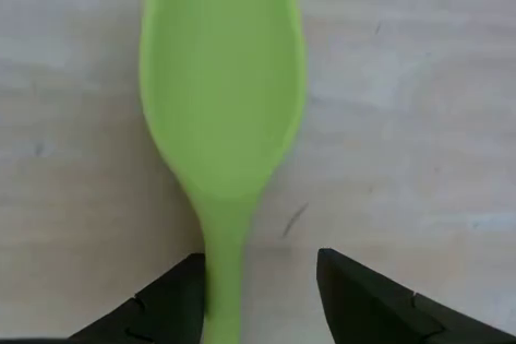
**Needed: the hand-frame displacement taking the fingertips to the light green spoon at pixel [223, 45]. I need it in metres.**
0.010 m left, 0.061 m up and 0.004 m back to get there.

